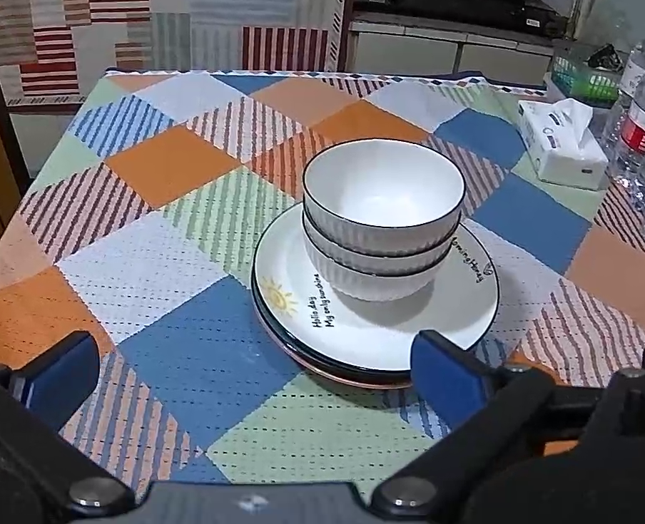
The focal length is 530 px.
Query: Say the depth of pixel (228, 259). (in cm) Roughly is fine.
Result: 50 cm
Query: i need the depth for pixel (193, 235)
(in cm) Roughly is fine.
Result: 52 cm
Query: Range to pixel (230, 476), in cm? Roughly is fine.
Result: 35 cm
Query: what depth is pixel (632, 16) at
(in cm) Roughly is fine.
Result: 114 cm
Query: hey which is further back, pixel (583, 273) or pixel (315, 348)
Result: pixel (583, 273)
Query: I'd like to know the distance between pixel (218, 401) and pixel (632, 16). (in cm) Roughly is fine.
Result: 140 cm
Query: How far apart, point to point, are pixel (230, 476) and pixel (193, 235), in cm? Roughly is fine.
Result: 26 cm
